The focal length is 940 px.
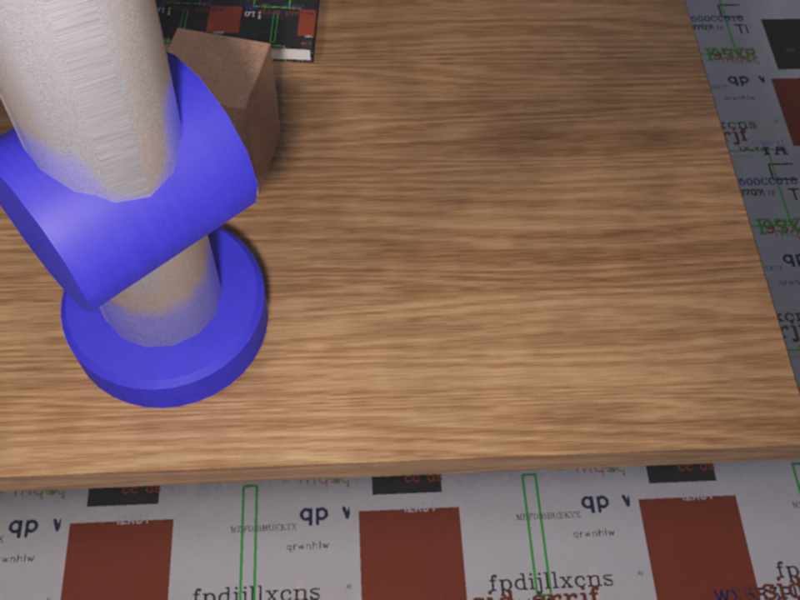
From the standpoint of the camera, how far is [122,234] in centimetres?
44.8

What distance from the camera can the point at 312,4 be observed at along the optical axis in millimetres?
752

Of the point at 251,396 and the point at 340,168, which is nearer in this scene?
the point at 251,396

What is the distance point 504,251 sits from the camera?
2.152 ft

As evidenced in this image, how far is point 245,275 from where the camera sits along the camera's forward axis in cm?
59.9

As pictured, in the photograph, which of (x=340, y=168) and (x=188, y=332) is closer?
(x=188, y=332)

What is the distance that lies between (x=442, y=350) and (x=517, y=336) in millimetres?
50

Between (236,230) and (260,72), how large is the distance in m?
0.11

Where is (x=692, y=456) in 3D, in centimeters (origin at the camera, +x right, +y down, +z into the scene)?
(18.6, 9.9, 59.8)

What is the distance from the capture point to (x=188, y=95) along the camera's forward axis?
46.0cm

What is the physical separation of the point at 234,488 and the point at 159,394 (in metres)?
0.67

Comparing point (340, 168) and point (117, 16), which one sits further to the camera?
point (340, 168)

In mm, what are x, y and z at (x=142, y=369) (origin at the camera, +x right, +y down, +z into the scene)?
(-154, 41, 563)

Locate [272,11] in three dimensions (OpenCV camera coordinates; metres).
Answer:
(-0.100, -0.228, 0.747)

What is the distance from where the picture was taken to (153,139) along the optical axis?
1.394 feet

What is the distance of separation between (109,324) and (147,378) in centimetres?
4.6

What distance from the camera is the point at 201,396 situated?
0.58m

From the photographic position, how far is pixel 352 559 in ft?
3.82

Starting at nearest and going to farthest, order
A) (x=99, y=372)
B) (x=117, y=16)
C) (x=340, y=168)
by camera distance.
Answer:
1. (x=117, y=16)
2. (x=99, y=372)
3. (x=340, y=168)

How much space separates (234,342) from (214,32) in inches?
11.26

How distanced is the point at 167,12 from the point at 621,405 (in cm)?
46.0

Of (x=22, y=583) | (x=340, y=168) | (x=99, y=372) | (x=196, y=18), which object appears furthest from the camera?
(x=22, y=583)

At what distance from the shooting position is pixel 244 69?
0.61 meters
